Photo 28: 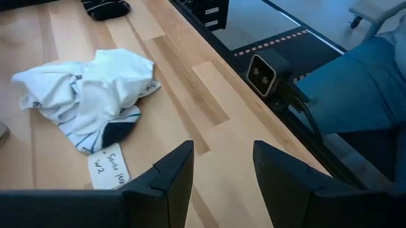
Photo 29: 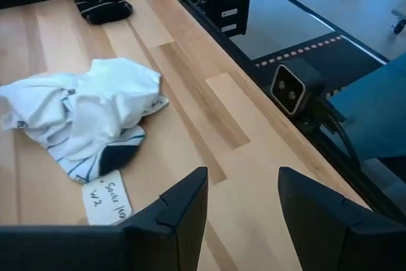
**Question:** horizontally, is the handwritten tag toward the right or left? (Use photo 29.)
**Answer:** Left

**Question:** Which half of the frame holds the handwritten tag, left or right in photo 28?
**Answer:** Left

